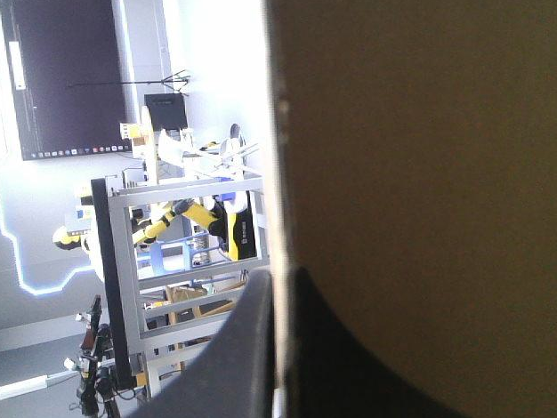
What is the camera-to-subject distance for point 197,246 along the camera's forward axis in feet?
14.227

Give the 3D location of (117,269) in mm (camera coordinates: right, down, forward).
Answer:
(-572, 215, 1576)

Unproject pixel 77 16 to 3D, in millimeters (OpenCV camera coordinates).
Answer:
(-2115, -2037, 4575)

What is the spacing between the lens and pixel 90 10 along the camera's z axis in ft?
15.109

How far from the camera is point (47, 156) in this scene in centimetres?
465.3

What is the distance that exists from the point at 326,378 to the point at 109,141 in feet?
16.931

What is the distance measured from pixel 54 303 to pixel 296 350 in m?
5.469

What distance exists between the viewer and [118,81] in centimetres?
477.0

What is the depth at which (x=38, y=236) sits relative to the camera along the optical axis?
4.727 meters

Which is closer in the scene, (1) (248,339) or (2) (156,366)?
(1) (248,339)

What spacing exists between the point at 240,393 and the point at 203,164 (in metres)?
2.482

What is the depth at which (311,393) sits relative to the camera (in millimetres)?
66

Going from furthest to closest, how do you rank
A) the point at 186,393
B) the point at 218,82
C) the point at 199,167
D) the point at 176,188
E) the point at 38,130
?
the point at 38,130, the point at 218,82, the point at 199,167, the point at 176,188, the point at 186,393

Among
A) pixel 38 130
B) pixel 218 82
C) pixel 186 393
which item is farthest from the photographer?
pixel 38 130

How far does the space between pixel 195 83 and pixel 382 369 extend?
14.935 ft

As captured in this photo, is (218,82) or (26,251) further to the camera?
(26,251)

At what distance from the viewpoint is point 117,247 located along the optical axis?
1.568 metres

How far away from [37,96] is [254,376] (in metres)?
5.279

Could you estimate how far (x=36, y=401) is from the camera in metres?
3.714

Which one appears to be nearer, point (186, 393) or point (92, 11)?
point (186, 393)

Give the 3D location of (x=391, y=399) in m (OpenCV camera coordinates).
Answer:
(0.016, 0.027, 0.064)

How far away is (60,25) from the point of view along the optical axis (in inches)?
178.61

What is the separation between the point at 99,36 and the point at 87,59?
0.272m
